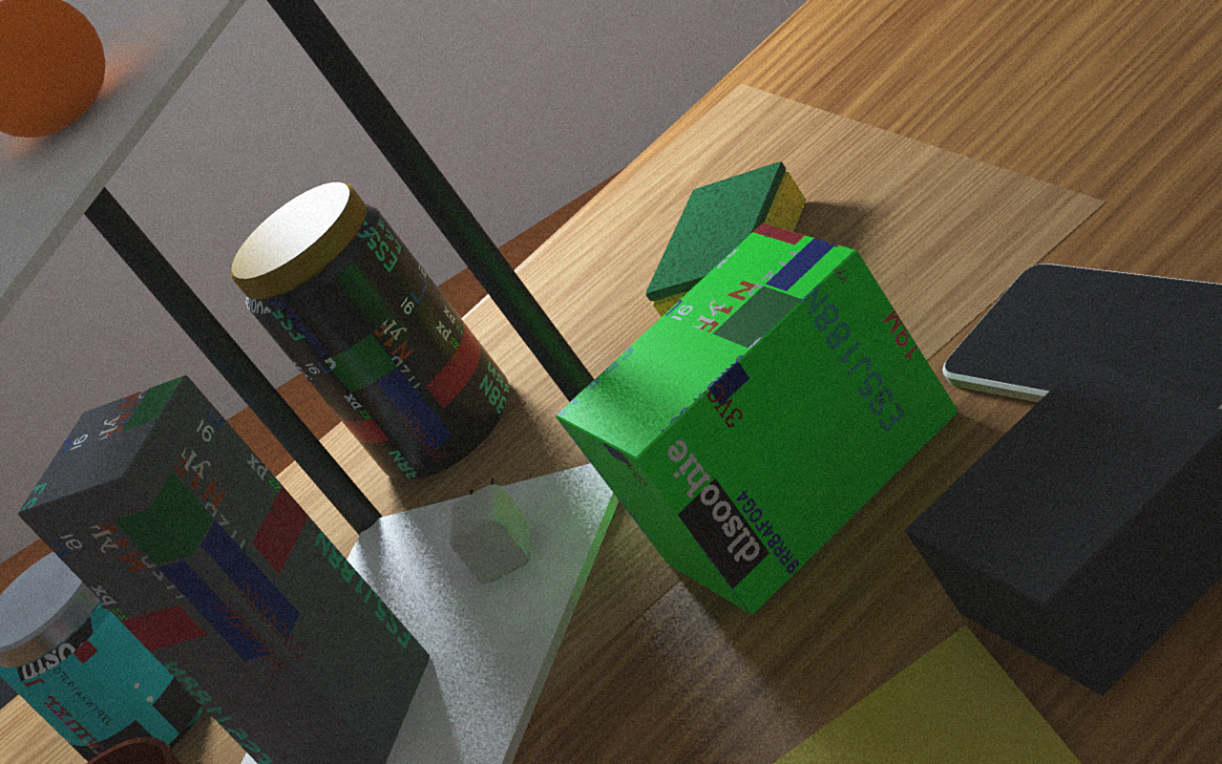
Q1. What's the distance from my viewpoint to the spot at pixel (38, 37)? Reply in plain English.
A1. The distance between the camera and the spot at pixel (38, 37) comes out to 32.8 in.

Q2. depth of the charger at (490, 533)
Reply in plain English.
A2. Relative to the camera, the charger at (490, 533) sits at a depth of 39.6 in.

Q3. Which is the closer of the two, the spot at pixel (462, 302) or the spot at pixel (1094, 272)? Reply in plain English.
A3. Of the spot at pixel (462, 302) and the spot at pixel (1094, 272), the one in front from the camera's view is the spot at pixel (1094, 272).

